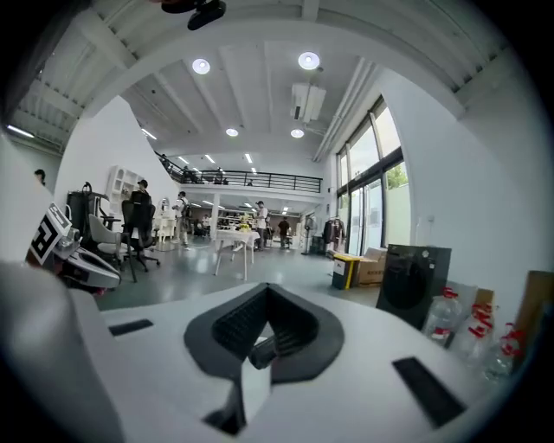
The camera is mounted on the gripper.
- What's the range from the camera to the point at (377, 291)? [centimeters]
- 161.0 centimeters
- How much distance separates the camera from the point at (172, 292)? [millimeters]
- 1196 millimeters
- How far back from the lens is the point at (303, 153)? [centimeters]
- 569.5 centimeters
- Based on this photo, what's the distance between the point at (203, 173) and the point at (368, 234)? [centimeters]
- 743.3 centimeters
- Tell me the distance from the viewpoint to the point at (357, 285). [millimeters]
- 1842 millimeters
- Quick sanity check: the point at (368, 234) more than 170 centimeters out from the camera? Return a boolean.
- true
